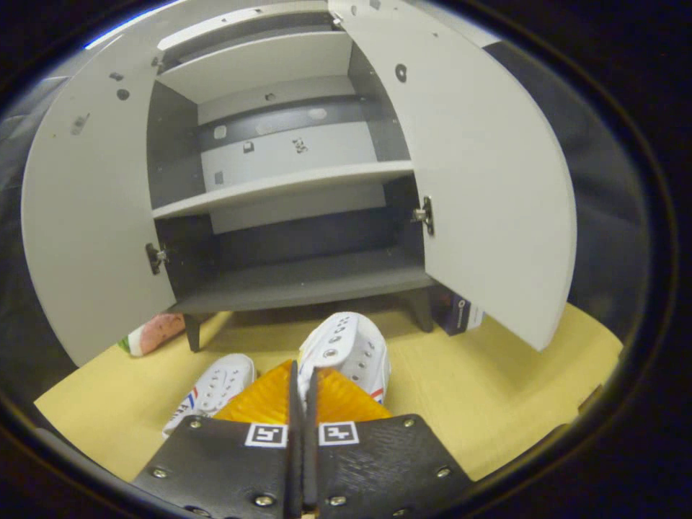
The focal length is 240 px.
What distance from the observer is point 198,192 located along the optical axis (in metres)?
0.54

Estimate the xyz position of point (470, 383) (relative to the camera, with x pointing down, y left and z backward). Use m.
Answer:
(0.196, -0.192, -0.256)

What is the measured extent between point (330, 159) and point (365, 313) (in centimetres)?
48.8

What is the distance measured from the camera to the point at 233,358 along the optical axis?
0.30 m

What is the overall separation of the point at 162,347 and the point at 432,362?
56.2 centimetres

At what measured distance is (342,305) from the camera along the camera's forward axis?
1.843ft

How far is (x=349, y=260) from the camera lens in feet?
1.76

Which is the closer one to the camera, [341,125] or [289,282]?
[289,282]

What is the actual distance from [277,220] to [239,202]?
160mm

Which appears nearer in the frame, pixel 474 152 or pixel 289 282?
pixel 474 152

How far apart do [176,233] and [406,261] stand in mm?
492

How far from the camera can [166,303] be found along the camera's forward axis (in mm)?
318

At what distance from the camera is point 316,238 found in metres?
0.63

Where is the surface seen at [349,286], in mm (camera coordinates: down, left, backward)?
(49, -7, -372)

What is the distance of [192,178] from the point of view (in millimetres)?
502

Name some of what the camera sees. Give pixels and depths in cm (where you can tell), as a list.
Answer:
- open shoe cabinet (286, 180): 31.7 cm
- small dark box (455, 313): 37.1 cm
- yellow worktop (488, 404)
- dark bottom shelf (300, 277): 44.3 cm

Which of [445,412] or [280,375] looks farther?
[445,412]

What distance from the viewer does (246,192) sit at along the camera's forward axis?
327mm
